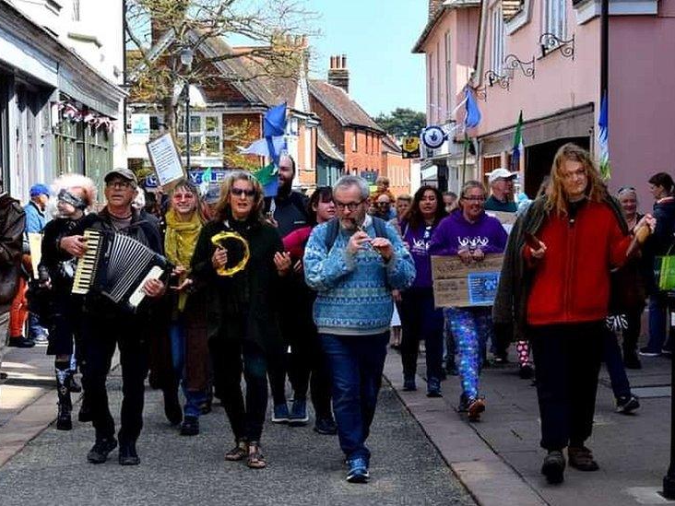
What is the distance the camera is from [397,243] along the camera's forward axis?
7845mm

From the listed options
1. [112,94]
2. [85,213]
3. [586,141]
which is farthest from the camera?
[112,94]

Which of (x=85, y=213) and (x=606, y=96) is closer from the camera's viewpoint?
(x=85, y=213)

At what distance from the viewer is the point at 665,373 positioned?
1212 centimetres

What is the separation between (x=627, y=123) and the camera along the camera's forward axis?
15967 mm

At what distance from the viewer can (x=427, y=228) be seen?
11.7 metres

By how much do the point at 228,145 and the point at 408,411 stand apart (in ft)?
151

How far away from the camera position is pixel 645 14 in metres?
15.7

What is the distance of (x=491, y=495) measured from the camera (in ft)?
24.0

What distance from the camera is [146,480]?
7951 mm

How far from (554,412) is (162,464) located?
8.22 feet

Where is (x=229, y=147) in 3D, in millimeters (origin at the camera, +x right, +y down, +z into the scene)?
(-4393, -4262, 55198)

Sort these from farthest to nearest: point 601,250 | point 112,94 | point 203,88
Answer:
1. point 203,88
2. point 112,94
3. point 601,250

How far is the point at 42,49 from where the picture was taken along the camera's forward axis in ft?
58.2

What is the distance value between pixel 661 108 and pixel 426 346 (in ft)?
20.4

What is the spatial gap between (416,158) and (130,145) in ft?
71.0

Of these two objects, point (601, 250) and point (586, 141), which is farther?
point (586, 141)

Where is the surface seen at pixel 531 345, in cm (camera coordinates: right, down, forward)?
(111, 53, 780)

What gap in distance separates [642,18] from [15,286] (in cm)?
944

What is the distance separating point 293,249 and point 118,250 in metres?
1.36

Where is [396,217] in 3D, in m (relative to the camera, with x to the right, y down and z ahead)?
(0.67, -0.39, 15.27)

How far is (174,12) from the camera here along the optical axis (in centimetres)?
3994

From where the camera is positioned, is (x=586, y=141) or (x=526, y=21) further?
(x=526, y=21)
